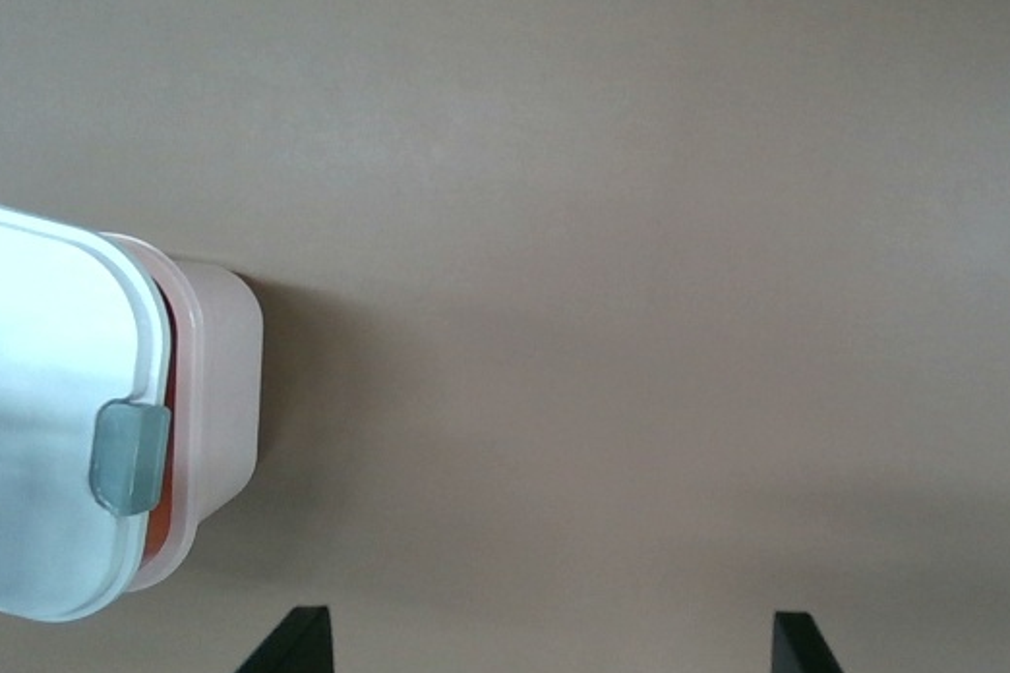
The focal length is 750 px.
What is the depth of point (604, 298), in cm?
59.0
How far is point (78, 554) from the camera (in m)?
0.473
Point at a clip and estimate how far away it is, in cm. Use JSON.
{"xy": [126, 455], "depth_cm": 45.2}
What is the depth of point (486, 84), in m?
0.574
